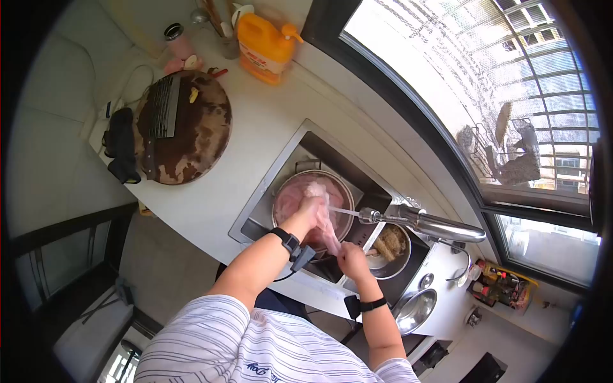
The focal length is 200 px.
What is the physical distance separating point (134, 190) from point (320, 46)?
26.44 inches

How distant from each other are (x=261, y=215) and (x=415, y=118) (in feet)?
1.989

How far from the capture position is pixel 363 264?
48.1 cm

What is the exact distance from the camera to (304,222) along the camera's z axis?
465mm

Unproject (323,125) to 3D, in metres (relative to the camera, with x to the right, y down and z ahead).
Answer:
(0.051, -0.179, 0.544)

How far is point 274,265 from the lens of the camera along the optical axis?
1.276ft

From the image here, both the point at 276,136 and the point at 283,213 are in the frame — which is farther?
the point at 283,213

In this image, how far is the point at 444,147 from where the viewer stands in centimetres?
42.1

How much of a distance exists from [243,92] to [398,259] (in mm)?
851

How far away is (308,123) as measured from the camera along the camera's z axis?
1.794 feet

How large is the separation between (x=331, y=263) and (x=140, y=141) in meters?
0.784

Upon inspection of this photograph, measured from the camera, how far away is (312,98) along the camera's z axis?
1.689ft

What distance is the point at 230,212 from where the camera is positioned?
0.517 m

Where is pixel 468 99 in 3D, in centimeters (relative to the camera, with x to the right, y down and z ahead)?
(62.2, -33.9, 49.9)

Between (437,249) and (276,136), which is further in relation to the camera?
(437,249)

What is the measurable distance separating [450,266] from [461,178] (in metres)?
0.577

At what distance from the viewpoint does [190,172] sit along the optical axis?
452 millimetres

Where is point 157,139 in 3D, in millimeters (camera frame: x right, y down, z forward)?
(-407, -133, 416)

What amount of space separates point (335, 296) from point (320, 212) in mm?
326

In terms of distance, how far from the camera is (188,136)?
444 millimetres
